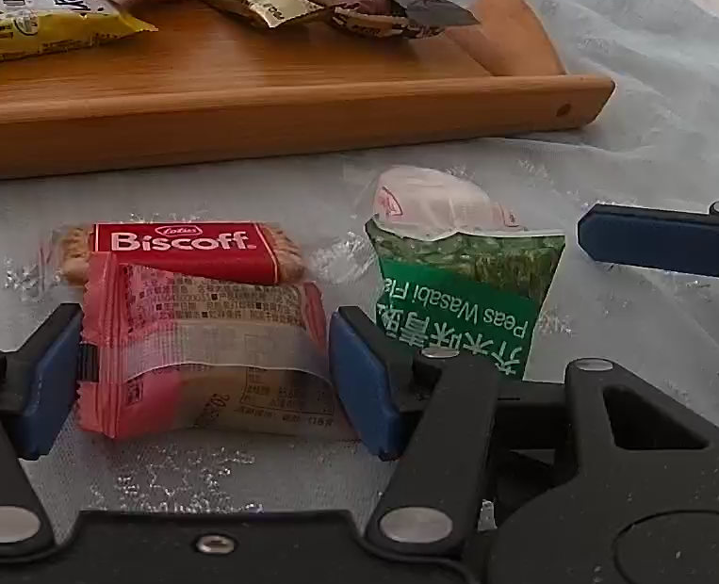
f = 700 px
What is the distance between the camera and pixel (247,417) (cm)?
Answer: 15.2 cm, roughly.
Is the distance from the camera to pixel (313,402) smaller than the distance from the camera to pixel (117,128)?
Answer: yes
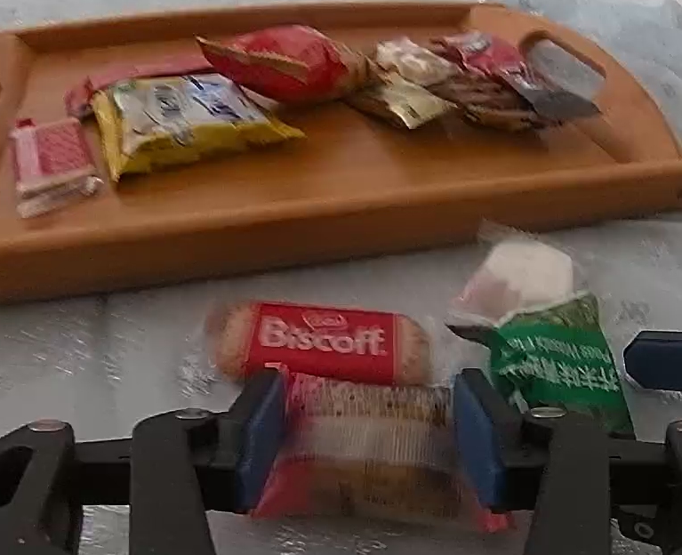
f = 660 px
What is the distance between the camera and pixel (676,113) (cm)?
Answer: 35.5 cm, roughly.
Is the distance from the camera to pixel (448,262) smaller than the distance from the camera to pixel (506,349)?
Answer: no
